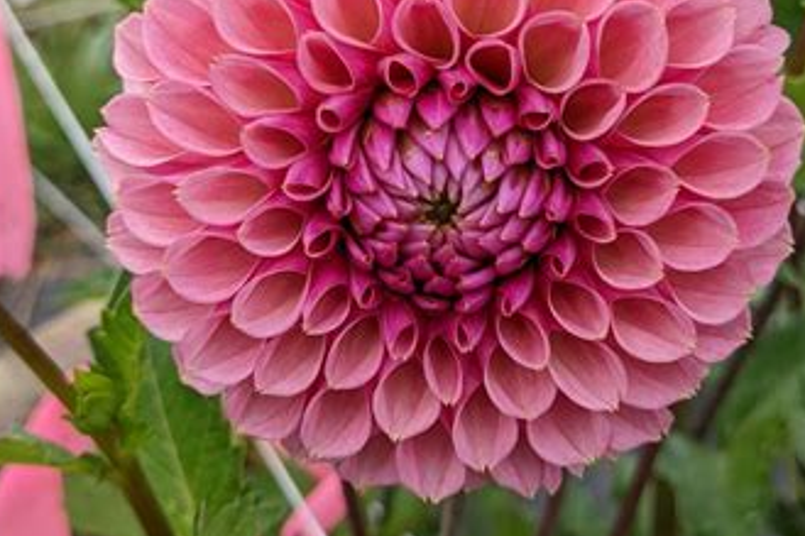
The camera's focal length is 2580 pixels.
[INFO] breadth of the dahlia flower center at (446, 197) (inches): 1.4
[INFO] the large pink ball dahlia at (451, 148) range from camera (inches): 15.5
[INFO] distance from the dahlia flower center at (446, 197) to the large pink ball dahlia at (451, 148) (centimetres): 0.7
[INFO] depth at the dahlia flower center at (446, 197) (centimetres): 39.3
